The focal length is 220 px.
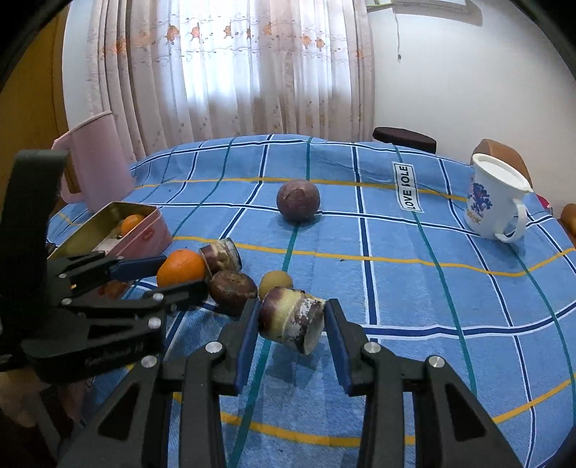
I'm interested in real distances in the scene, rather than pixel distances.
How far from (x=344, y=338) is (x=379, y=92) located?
2608mm

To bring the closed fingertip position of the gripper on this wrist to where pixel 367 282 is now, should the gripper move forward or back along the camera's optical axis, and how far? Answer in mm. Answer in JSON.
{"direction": "forward", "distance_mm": 50}

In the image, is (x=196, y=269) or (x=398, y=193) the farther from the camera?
(x=398, y=193)

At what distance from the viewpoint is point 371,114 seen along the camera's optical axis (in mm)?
1939

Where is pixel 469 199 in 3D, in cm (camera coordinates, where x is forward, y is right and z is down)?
(23.2, 25.4, -6.8)

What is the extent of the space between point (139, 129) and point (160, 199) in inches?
31.60

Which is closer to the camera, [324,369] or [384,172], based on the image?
[324,369]

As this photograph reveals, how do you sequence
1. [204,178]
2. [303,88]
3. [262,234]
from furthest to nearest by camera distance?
[303,88], [204,178], [262,234]

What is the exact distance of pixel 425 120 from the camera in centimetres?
167.8

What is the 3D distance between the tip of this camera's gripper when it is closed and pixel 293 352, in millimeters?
37

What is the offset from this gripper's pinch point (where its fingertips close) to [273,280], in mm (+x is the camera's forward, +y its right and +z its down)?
(36, -13, -12)

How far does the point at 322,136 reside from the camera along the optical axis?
1.679m

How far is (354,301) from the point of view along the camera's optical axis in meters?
0.166

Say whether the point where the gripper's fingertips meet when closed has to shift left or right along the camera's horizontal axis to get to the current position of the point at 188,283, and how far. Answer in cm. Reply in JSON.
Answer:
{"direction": "left", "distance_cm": 7.3}

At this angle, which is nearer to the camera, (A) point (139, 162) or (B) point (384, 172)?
(B) point (384, 172)

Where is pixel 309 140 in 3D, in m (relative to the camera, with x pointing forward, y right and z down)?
(0.353, 0.034, -0.188)

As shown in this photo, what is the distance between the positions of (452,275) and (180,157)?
50.5cm

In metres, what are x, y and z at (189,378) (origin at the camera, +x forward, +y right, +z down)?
(0.056, -0.032, 0.042)

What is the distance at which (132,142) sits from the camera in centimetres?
75.5

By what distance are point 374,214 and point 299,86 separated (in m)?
1.488

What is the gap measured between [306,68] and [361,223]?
160.4 centimetres

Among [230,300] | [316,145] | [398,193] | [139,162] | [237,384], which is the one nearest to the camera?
[237,384]

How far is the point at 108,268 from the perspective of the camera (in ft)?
0.440

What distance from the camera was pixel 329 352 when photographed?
136 mm

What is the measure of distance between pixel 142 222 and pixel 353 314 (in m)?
0.225

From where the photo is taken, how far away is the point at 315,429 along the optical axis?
96 millimetres

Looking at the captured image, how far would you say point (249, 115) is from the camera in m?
1.159
